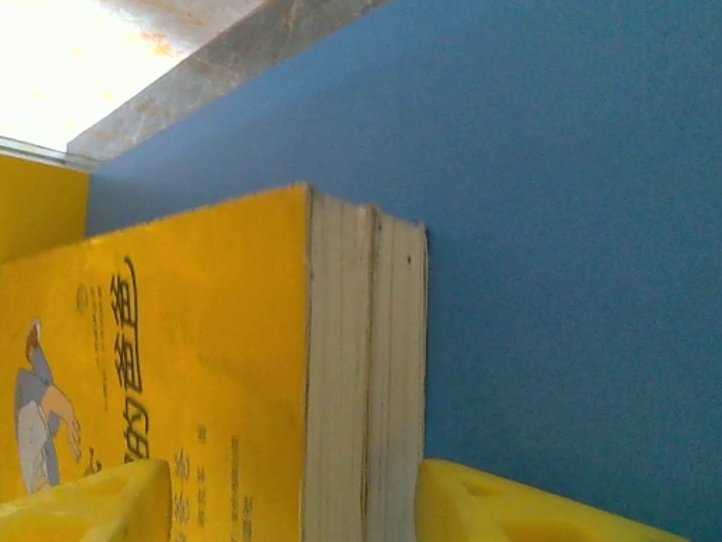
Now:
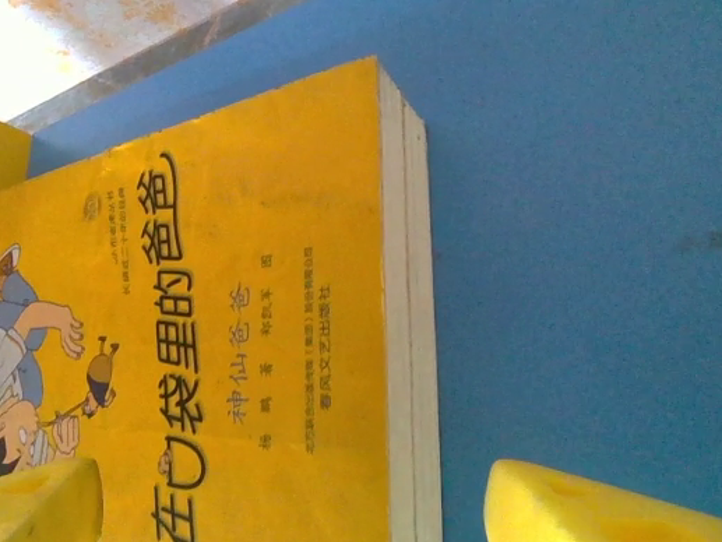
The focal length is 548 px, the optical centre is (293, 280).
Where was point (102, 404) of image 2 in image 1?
hidden
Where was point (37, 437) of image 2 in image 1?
hidden
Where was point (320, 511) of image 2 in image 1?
out of view
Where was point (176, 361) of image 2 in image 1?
hidden
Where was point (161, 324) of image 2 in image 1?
[126, 461]
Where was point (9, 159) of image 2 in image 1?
[65, 197]
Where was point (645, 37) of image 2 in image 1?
out of view
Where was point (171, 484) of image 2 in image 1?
out of view
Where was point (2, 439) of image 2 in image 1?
hidden
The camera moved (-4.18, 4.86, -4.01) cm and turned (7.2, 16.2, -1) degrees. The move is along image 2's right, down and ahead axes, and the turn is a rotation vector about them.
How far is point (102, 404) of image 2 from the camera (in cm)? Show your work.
Same point in image 1: hidden, so can't triangulate
Depth by eye: about 16.3 cm
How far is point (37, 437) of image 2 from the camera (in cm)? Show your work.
Same point in image 1: hidden, so can't triangulate
Depth by eye: about 18.0 cm
